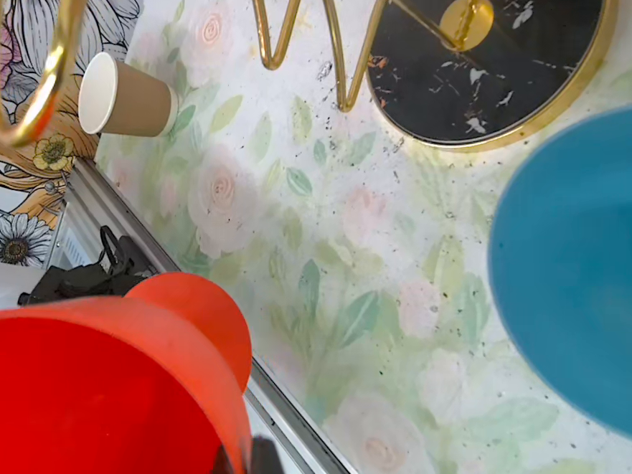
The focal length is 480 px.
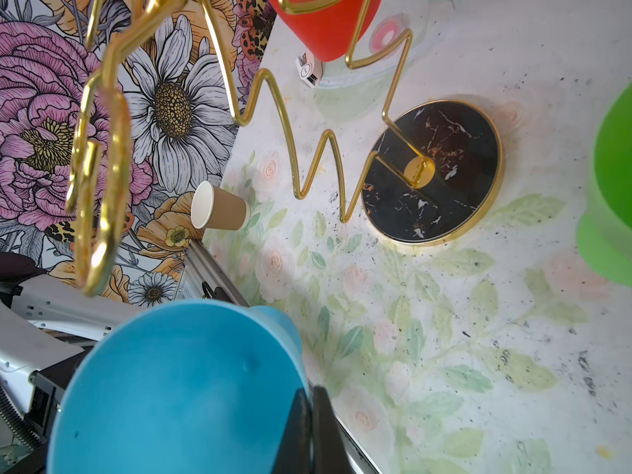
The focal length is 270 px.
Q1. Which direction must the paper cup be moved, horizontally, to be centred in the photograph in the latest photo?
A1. right

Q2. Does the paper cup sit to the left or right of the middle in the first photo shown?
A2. left

